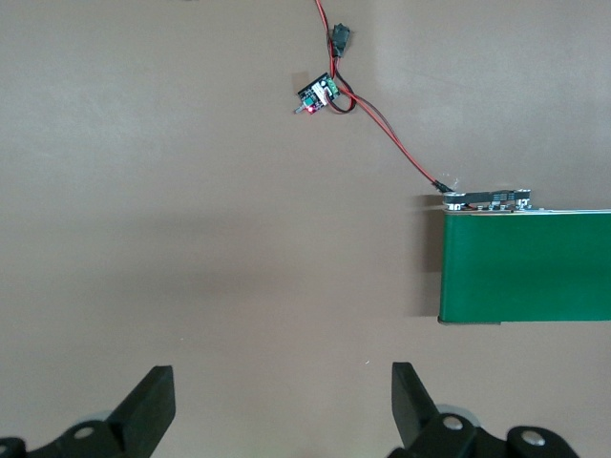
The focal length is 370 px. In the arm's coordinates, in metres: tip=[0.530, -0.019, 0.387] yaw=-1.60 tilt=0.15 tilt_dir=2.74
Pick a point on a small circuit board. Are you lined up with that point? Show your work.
Small circuit board: pixel (315, 95)
Going straight down, the gripper lands at: (315, 214)
Error right in the picture ≈ 0.003 m
Error up in the picture ≈ 0.166 m
Picture right, in the arm's axes = (cos(yaw), sin(yaw)) = (cos(-1.60), sin(-1.60)) = (-0.029, -1.000)
Picture up, in the arm's axes = (-sin(yaw), cos(yaw)) = (1.000, -0.029)
Move = error right · picture right + error up · picture up = 0.003 · (-0.029, -1.000) + 0.166 · (1.000, -0.029) = (0.166, -0.008) m
Goal = tip + move = (0.530, -0.019) + (0.166, -0.008) = (0.696, -0.027) m
Distance to move = √(0.166² + (-0.008)²) = 0.166 m
Lined up (within 0.02 m)? 0.166 ≥ 0.02, so no
